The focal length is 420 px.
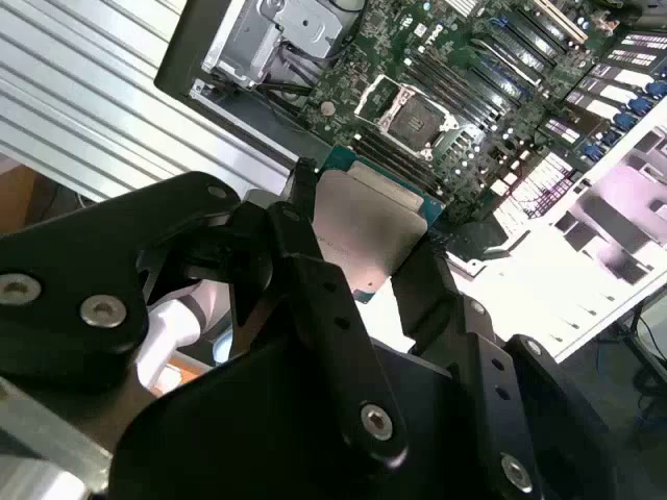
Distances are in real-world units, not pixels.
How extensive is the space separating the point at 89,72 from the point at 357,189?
377 millimetres

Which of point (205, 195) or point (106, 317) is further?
point (205, 195)

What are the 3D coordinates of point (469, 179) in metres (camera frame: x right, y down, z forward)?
(0.139, -0.069, 0.416)

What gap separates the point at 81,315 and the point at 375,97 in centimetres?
36.2

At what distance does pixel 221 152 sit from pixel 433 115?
0.214m

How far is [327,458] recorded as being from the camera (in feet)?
0.198

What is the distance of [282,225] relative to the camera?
103mm

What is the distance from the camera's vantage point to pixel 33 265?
0.064m

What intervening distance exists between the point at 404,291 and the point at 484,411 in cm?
7.5

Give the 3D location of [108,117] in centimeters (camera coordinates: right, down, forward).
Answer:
(-22.5, -13.2, 41.4)

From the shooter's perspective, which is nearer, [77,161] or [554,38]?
[554,38]

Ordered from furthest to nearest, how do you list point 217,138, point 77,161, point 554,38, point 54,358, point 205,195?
point 77,161 > point 217,138 > point 554,38 > point 205,195 > point 54,358

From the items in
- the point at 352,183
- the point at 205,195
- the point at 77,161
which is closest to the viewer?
the point at 205,195

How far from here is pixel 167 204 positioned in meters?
0.092

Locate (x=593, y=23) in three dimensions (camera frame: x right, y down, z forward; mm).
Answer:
(221, -190, 344)

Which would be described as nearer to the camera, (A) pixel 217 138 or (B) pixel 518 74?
(B) pixel 518 74

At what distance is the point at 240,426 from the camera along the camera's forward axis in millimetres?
61

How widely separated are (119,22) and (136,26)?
15mm

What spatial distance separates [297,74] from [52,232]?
0.341 m

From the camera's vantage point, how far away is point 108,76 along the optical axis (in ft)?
1.287

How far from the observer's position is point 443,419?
0.255ft

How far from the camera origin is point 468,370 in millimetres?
89

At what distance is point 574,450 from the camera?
0.293 ft
